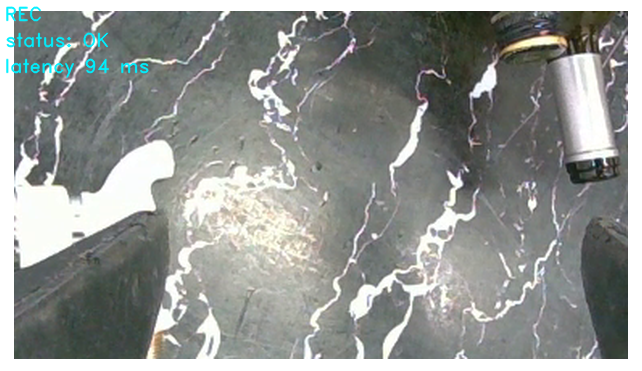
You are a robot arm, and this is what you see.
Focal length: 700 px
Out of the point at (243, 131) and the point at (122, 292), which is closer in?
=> the point at (122, 292)
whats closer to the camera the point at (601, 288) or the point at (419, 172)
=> the point at (601, 288)
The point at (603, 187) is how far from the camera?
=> 46.3 centimeters
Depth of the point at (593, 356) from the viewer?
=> 44.5 centimeters
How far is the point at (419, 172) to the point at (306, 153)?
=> 7.2 centimeters
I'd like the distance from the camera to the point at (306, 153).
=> 40.7 centimeters
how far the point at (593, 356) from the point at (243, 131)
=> 26.7 centimeters
